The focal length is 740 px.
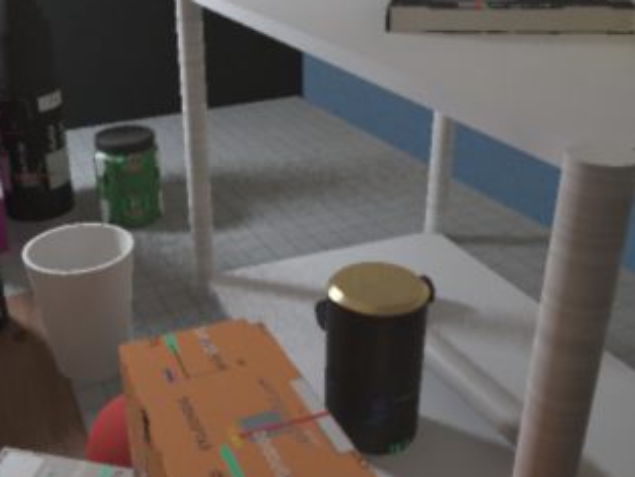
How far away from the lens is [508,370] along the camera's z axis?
2.043 feet

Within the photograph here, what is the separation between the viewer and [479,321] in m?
0.686

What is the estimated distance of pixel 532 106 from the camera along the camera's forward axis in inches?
11.43

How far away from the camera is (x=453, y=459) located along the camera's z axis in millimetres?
528

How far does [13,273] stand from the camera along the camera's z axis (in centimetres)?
76.3

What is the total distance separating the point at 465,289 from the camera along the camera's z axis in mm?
737
